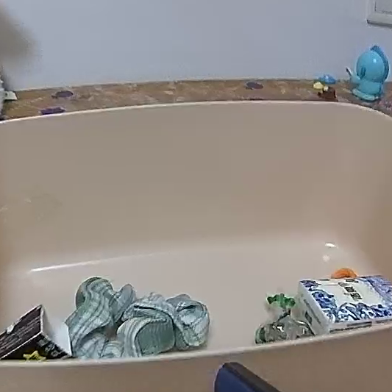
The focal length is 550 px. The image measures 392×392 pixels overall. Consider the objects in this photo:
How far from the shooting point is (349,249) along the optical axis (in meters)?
0.418

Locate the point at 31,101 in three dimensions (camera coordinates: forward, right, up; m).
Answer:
(0.653, -0.200, 0.120)

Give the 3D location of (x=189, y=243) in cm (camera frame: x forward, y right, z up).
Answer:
(41.0, -0.5, -3.5)

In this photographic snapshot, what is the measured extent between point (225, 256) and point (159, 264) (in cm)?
5.1

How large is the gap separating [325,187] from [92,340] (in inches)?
8.27

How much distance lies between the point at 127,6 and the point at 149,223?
37.2 centimetres

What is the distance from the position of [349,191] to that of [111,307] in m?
0.200

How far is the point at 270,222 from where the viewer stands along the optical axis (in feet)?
1.374

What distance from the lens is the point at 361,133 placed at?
38.5cm

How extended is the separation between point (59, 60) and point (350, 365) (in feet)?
1.886

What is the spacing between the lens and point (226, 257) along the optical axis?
1.346 ft

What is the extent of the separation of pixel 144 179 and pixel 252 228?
0.312 ft

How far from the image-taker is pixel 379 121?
37.4cm

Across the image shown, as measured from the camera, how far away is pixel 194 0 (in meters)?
0.676

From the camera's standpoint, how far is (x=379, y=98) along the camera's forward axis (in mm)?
726

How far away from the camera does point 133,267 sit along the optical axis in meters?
0.394

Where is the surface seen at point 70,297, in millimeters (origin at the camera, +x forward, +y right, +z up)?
(366, -85, -70)

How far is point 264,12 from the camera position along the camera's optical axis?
2.317 ft
